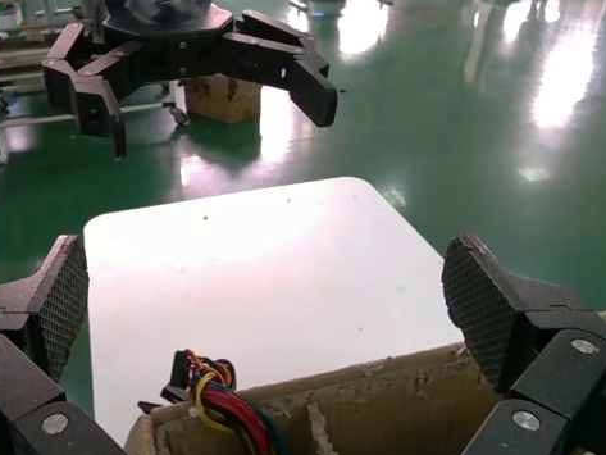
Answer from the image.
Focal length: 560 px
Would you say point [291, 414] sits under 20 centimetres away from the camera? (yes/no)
no
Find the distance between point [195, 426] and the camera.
From the viewpoint of this photo, point [195, 426] is 36.4 centimetres away.
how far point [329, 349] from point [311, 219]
Point [329, 349] and point [311, 219] sit about 34.6 centimetres from each other.
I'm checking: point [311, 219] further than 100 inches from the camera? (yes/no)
no
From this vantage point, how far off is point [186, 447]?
Relative to the camera, point [186, 447] sits at a depth of 37.3 centimetres.
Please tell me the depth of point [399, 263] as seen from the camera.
Seen from the camera, point [399, 263] lies at a depth of 99.3 centimetres.
